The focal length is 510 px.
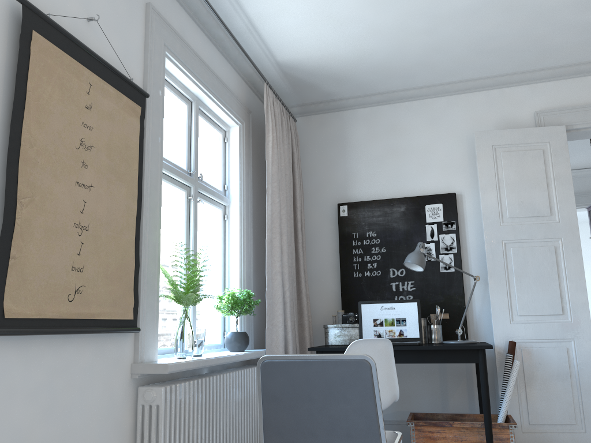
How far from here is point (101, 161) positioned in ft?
6.88

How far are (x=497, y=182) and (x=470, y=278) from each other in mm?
755

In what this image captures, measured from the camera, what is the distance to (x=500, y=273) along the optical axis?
12.2ft

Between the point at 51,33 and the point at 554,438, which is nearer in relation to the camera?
the point at 51,33

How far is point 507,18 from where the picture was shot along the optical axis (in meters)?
3.30

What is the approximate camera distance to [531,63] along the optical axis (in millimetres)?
3875

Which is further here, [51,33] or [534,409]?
[534,409]

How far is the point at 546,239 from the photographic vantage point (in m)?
3.74

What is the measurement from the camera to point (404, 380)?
3.94m

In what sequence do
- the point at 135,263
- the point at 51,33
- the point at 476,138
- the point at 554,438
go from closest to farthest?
1. the point at 51,33
2. the point at 135,263
3. the point at 554,438
4. the point at 476,138

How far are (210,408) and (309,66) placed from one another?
99.3 inches

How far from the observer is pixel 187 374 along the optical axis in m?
2.72

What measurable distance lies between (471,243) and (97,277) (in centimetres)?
291

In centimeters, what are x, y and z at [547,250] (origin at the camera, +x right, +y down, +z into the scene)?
(183, 14, 372)

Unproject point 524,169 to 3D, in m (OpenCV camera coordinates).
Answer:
(1.72, -0.46, 3.85)

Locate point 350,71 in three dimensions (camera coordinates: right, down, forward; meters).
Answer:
(0.42, -1.23, 3.94)

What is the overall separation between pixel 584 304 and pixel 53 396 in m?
3.42

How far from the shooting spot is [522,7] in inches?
126

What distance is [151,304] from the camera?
7.90 ft

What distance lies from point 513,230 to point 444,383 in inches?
49.6

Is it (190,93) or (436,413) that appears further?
(436,413)

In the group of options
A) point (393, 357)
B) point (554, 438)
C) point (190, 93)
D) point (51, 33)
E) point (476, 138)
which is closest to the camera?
point (51, 33)

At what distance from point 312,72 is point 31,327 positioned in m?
2.91
